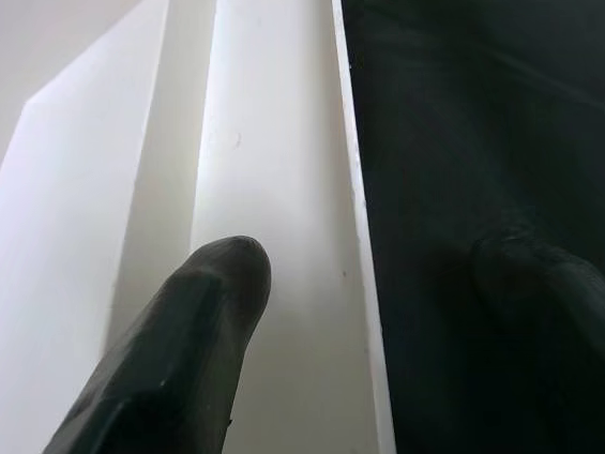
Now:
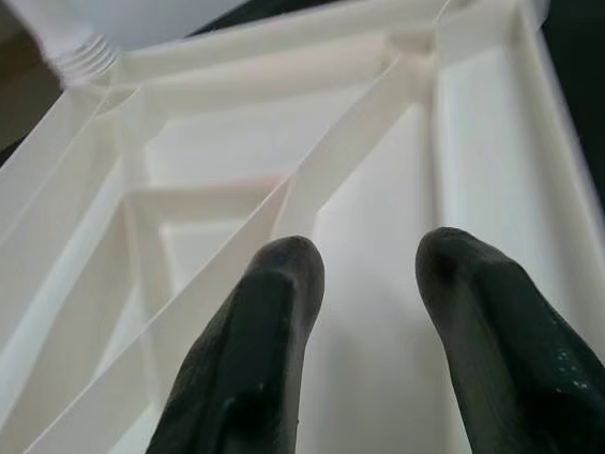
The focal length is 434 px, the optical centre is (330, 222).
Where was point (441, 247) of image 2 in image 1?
on the gripper
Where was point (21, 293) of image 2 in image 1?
out of view
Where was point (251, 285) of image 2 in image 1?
on the gripper
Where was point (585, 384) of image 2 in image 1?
on the gripper
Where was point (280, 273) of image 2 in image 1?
on the gripper
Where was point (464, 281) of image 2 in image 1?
on the gripper
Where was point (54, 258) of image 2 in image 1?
out of view
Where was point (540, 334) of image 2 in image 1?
on the gripper
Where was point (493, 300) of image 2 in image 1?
on the gripper
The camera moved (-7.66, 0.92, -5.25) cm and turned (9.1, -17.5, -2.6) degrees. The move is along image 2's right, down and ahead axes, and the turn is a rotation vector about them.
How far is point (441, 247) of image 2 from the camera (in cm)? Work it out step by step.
Same point in image 1: it moves with the camera, so can't triangulate
Depth by eye ≈ 8.8 cm
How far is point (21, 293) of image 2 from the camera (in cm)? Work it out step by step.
Same point in image 1: out of view, so can't triangulate
Depth by eye ≈ 20.0 cm
